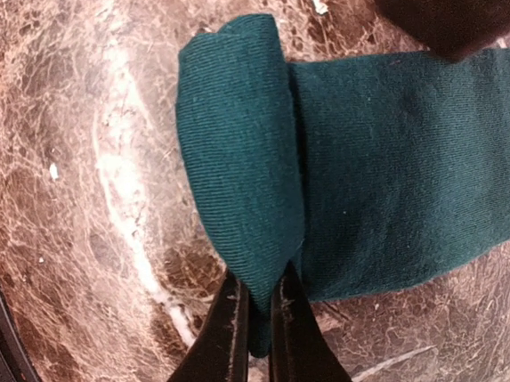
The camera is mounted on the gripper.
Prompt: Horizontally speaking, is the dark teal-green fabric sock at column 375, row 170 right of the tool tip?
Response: Yes

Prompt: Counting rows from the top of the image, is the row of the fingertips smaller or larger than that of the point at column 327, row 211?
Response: Larger

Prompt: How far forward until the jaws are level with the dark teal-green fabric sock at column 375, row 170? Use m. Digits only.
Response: 0.027

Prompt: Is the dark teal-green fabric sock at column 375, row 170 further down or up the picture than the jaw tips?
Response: Up

